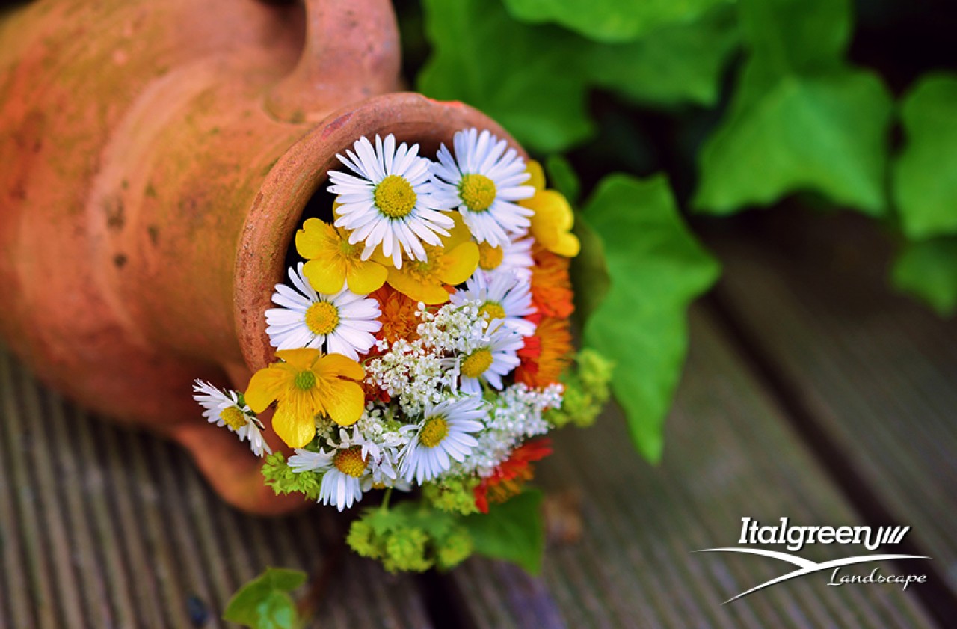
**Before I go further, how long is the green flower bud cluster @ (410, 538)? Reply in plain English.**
About 1.0 inches.

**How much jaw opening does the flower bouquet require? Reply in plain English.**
About 2.7 inches.

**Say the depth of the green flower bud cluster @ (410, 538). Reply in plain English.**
The camera is 9.4 inches from the green flower bud cluster @ (410, 538).

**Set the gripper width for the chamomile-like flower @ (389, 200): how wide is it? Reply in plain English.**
That'd be about 1.0 inches.

